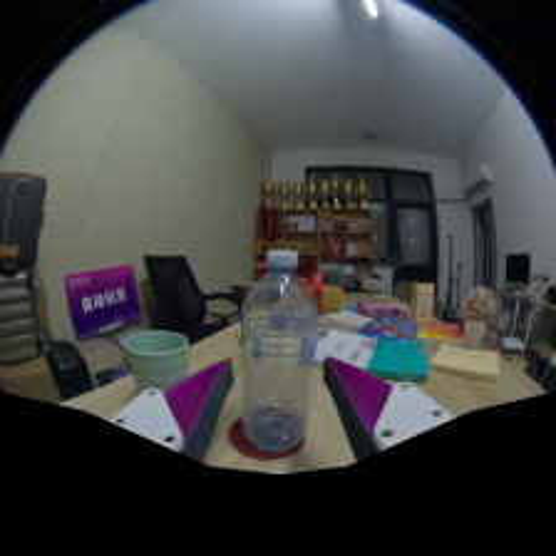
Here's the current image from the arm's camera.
Of pixel (316, 150) and the black office chair at (179, 294), the one farther from the camera is pixel (316, 150).
Along the camera's viewing axis, the pale green cup at (157, 358) is 0.18 m out.
Of pixel (306, 170) and pixel (162, 259), nearest the camera position is pixel (162, 259).
The distance between the lens and pixel (202, 189) is 2.09 m.
Of the two, pixel (299, 187) and pixel (127, 170), the one nearest the camera is pixel (127, 170).
